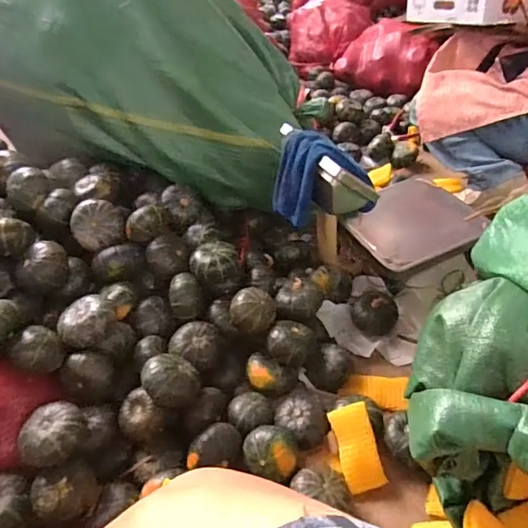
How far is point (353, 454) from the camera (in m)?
0.842
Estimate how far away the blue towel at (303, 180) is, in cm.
101.8
